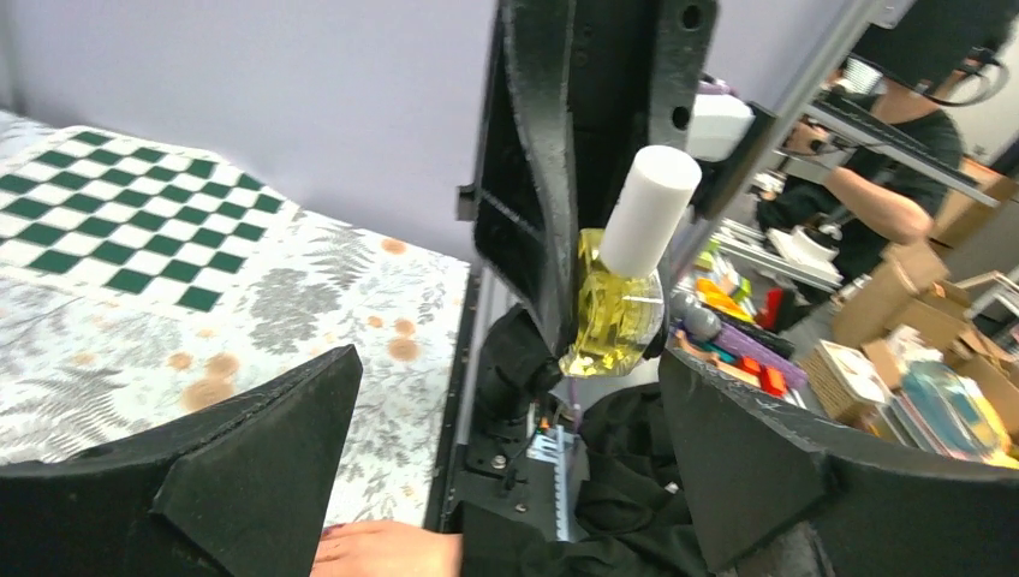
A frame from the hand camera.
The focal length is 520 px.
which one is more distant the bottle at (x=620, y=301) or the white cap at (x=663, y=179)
The bottle is the farther one.
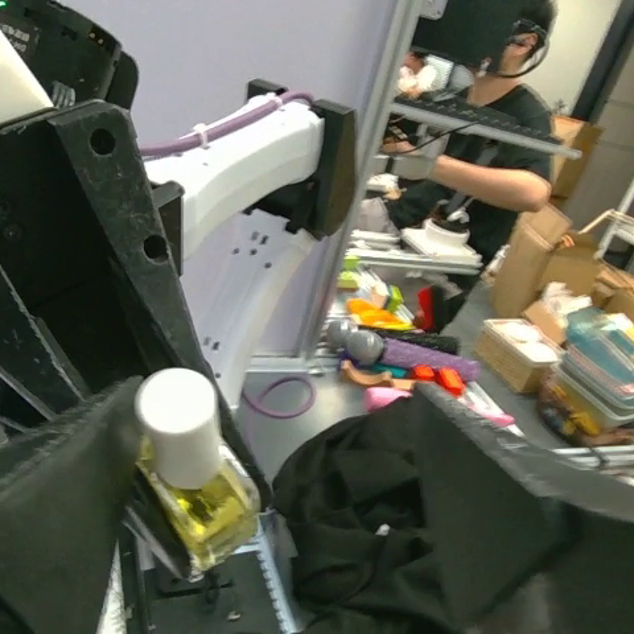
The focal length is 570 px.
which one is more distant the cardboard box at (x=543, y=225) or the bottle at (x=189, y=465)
The cardboard box is the farther one.
